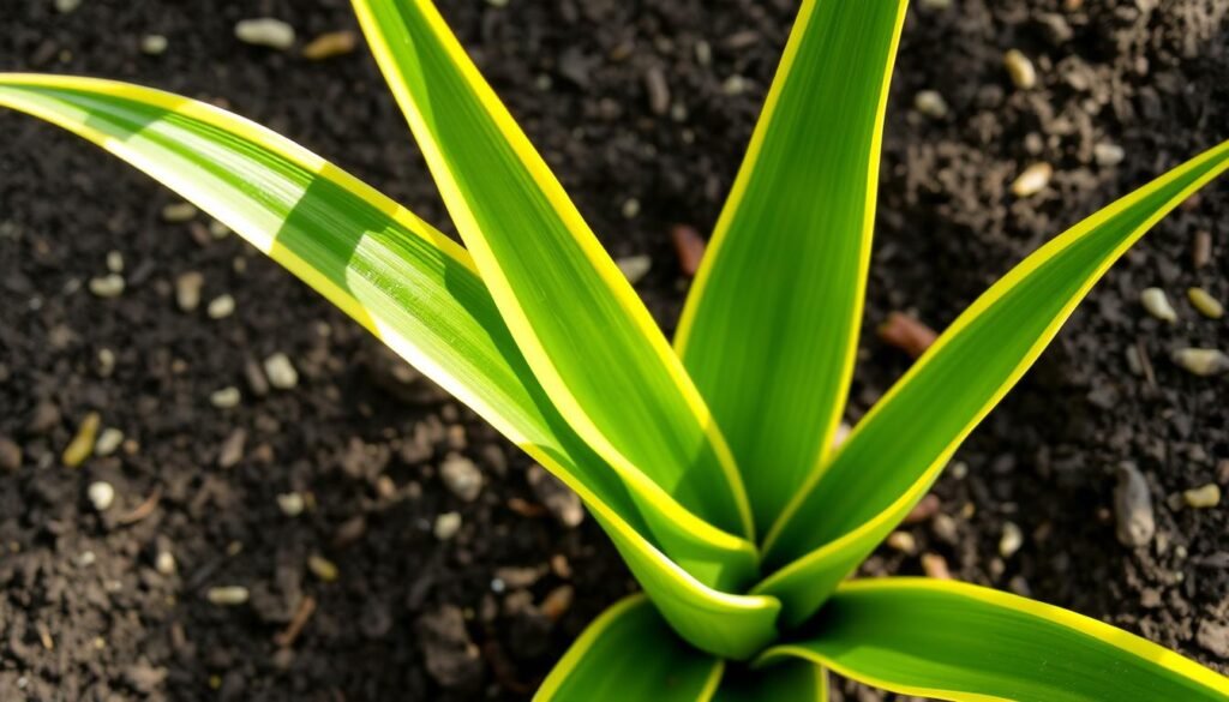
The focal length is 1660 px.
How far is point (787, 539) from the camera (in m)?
0.352
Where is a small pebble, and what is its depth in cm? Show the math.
Position in the image: (1133, 507)
Opposite edges: (1127, 461), (1137, 545)
Apparent size = sqrt((1137 - 1127)**2 + (545 - 461)**2) = 85 px
Physical size ~ 1.9 cm
Depth = focal length * physical size / apparent size = 1660 * 1.9 / 85 = 37.1 cm
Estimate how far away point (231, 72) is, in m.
0.437
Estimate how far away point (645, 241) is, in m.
0.422
